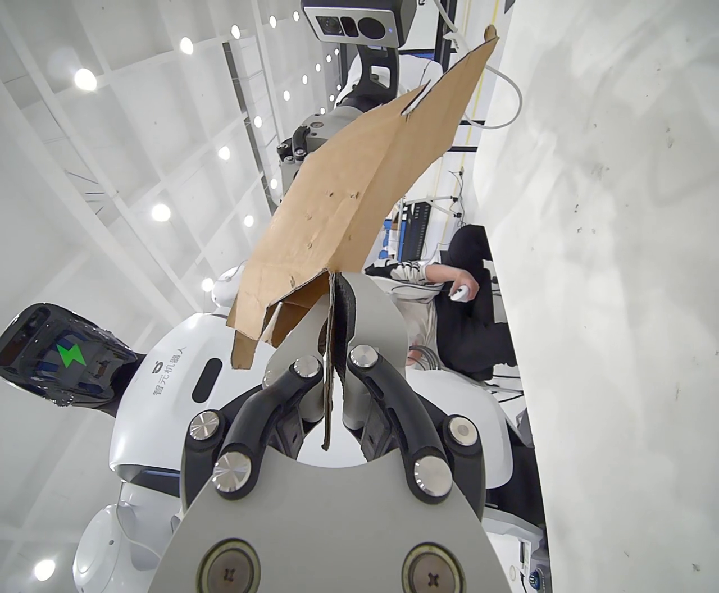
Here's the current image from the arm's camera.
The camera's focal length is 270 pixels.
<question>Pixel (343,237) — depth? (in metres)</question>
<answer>0.13 metres</answer>
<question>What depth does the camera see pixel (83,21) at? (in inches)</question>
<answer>81 inches</answer>
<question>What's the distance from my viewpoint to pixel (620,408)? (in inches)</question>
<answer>6 inches</answer>
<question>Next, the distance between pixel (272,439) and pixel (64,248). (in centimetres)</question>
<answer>317 centimetres</answer>
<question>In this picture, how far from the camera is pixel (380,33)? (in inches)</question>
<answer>6 inches</answer>
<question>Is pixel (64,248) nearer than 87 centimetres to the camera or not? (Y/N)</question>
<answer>N</answer>
